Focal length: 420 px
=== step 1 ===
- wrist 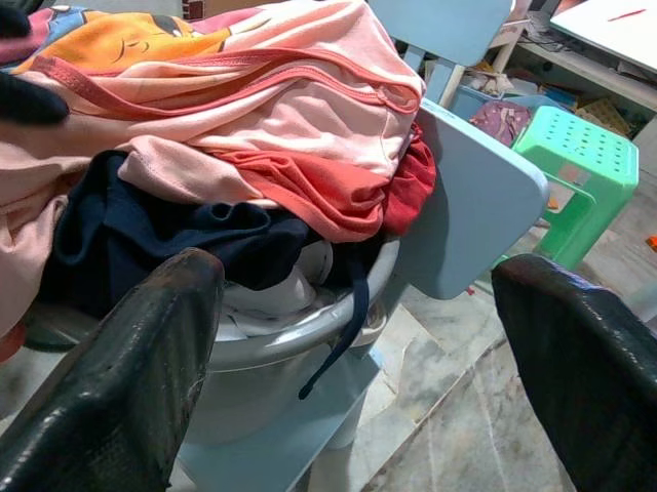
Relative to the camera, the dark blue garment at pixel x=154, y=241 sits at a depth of 22.6 cm.
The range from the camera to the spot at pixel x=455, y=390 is 95.8 cm.
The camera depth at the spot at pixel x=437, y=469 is 83.6 cm.
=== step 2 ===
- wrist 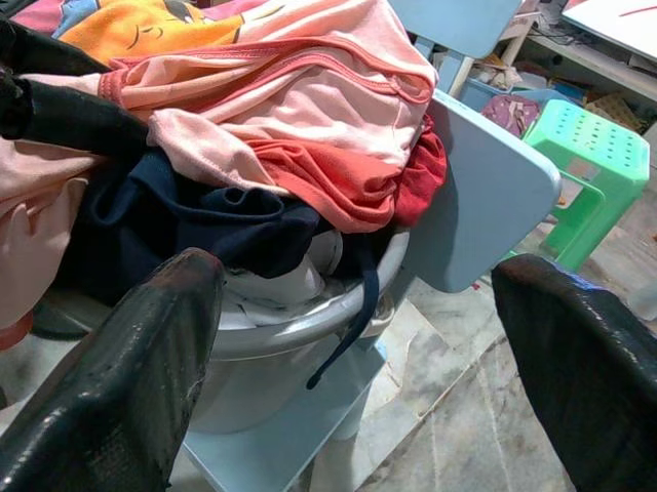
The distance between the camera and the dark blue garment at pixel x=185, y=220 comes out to 22.4 cm.
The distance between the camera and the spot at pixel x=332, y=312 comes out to 28.7 cm.
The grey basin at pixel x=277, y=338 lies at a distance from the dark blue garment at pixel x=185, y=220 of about 9.3 cm.
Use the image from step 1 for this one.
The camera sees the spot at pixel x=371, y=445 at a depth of 84.4 cm.
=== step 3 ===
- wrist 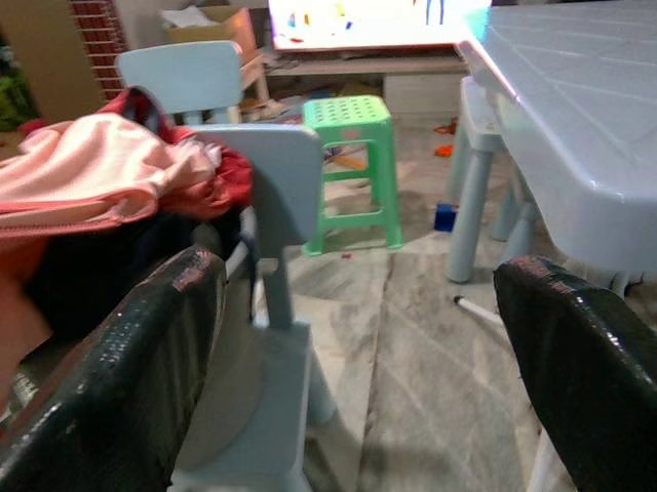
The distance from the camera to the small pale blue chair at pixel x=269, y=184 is 62.9 cm.
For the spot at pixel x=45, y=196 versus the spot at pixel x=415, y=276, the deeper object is the spot at pixel x=415, y=276.
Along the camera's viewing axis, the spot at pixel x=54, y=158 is 41.8 cm out.
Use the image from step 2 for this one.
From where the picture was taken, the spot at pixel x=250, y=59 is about 29.1 cm away.
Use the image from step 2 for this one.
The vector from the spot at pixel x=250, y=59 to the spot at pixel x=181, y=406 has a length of 26.8 cm.
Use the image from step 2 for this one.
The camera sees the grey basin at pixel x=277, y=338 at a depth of 26.0 cm.
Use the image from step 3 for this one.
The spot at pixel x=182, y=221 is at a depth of 39.5 cm.
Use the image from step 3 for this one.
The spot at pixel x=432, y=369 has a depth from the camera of 102.1 cm.
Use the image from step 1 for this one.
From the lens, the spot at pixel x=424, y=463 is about 84.1 cm away.
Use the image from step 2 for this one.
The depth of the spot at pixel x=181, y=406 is 7.8 cm.
